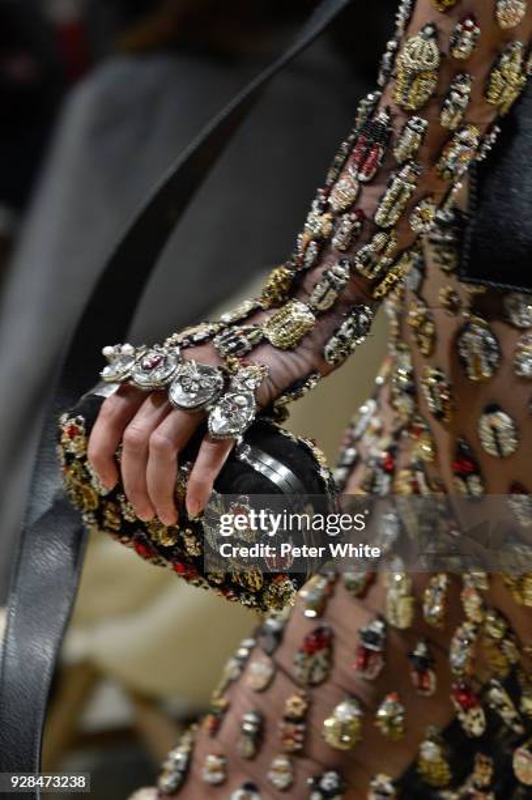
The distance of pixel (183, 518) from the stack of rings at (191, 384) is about 8.2 centimetres.
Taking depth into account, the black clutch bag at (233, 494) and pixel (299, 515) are 3.9 centimetres apart.
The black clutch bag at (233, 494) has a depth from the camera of 111.9 centimetres.
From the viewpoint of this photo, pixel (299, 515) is 112.1 centimetres away.
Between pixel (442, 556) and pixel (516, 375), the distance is 14.8 centimetres.
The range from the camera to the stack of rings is 112.1 centimetres.
